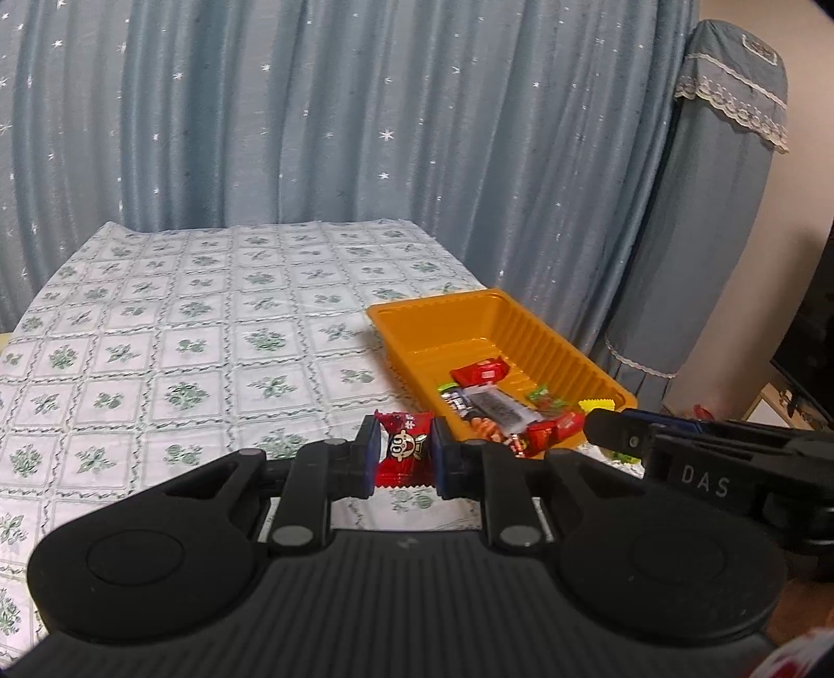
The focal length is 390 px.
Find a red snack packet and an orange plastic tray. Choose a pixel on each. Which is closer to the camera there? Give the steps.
Red snack packet: pixel (490, 370), depth ≈ 46.2 cm
Orange plastic tray: pixel (432, 335), depth ≈ 52.4 cm
Depths: 46.2 < 52.4
Closer: red snack packet
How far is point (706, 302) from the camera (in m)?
1.098
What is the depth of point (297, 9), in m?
0.596
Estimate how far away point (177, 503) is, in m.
0.062
